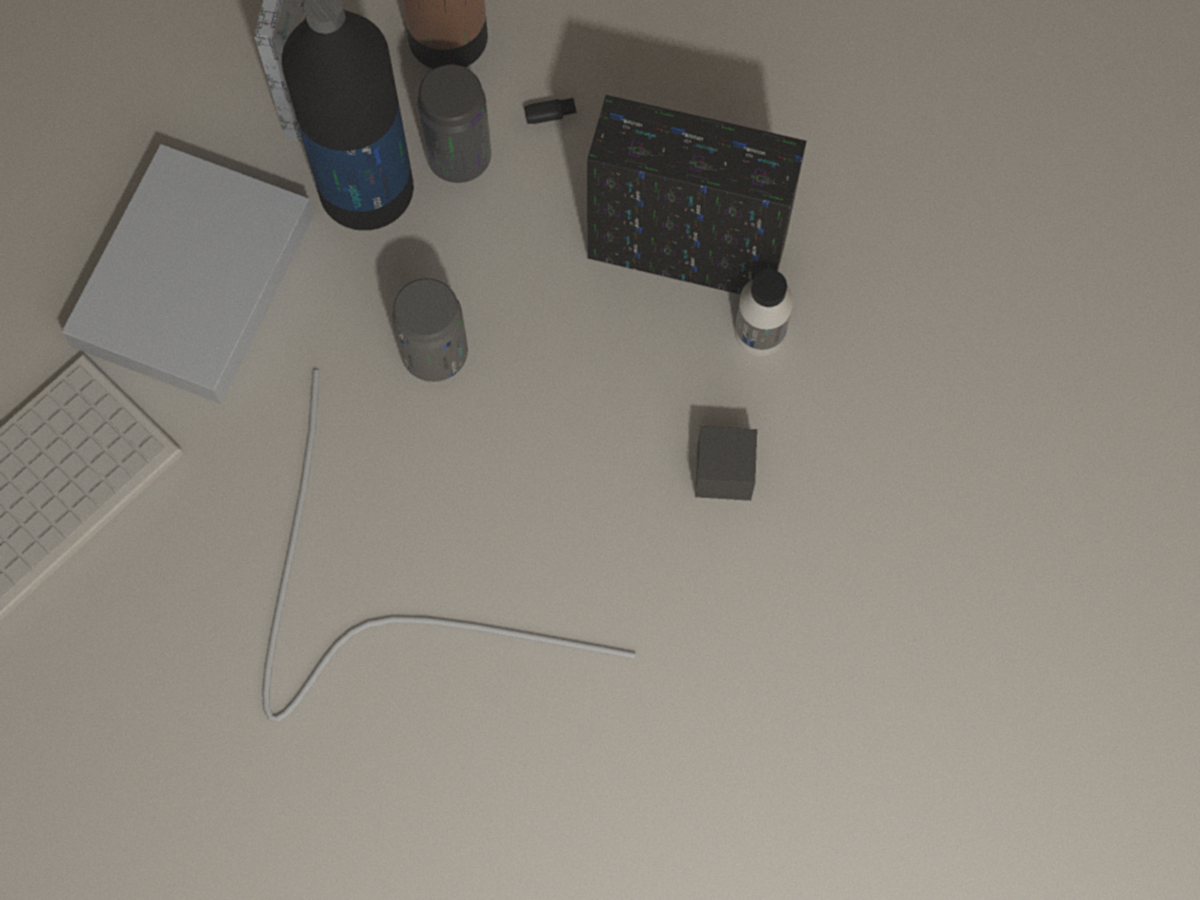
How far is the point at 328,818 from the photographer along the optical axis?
1658 mm

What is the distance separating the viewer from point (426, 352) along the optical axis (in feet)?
5.624

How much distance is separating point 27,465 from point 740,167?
0.668 m

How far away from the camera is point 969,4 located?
1915mm

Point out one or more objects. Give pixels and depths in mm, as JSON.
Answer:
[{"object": "plug", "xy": [549, 110], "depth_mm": 1860}]

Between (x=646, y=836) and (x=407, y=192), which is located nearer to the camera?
(x=646, y=836)

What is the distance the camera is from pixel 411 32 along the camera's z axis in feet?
6.072

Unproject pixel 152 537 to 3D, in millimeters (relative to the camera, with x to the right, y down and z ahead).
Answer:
(-388, 76, 1737)

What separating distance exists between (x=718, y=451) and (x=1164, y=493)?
39.6cm

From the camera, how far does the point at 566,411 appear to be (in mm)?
1777

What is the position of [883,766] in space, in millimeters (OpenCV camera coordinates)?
(237, 264, 1674)

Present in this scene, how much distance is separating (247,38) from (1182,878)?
1.129 metres

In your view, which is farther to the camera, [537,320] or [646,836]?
[537,320]

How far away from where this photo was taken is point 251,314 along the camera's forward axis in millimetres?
1769

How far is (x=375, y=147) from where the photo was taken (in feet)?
5.572

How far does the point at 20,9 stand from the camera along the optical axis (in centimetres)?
191.0

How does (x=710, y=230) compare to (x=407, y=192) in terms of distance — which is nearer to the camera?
(x=710, y=230)

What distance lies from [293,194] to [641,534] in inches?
17.35
